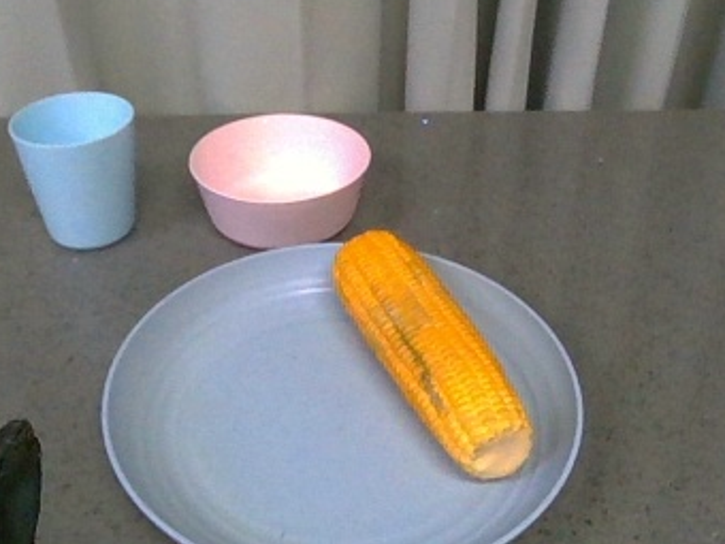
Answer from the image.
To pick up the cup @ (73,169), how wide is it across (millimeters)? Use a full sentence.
The width of the cup @ (73,169) is 67 millimeters.
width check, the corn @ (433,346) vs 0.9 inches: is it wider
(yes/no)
yes
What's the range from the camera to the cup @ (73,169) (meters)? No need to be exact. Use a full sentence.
The distance from the camera to the cup @ (73,169) is 0.51 meters.
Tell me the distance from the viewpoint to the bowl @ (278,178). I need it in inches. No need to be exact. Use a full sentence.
The bowl @ (278,178) is at a depth of 24 inches.
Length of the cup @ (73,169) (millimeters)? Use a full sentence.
Based on the photo, the length of the cup @ (73,169) is estimated at 103 millimeters.
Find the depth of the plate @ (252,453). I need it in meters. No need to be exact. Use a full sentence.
The estimated depth of the plate @ (252,453) from the camera is 0.40 meters.
